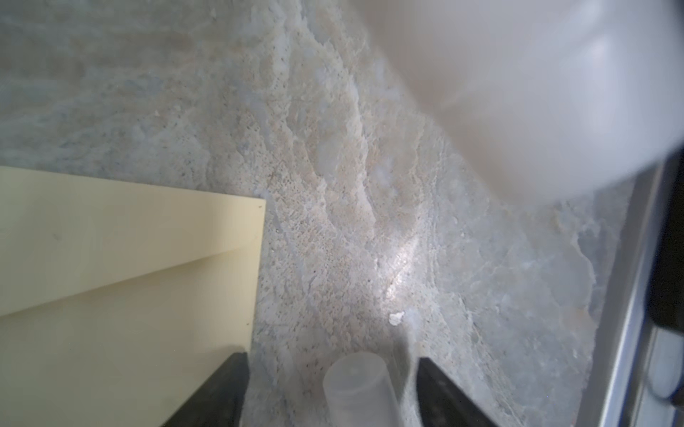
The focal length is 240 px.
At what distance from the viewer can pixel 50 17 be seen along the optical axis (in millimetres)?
94

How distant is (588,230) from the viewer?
11.9cm

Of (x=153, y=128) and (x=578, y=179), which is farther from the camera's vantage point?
(x=578, y=179)

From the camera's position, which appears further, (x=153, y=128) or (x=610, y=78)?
(x=610, y=78)

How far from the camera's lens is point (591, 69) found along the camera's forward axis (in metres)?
0.121

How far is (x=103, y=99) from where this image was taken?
96 millimetres

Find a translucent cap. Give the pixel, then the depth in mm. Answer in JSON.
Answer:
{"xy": [355, 385], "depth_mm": 98}

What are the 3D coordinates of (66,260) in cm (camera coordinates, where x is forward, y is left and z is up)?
(9.0, 10.0, -1.2)

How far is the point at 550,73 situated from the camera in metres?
0.119

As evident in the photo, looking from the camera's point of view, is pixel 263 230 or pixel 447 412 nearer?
pixel 447 412

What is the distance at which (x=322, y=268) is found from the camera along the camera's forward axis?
104mm

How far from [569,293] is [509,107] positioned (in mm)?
90

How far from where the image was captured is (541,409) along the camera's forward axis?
114 millimetres

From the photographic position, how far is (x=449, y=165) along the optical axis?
0.367 feet

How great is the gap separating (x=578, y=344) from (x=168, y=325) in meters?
0.188

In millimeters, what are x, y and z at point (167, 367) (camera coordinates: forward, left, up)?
(94, 64, -52)

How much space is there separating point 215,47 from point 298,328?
4.59 inches

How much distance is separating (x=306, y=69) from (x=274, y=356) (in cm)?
11.7
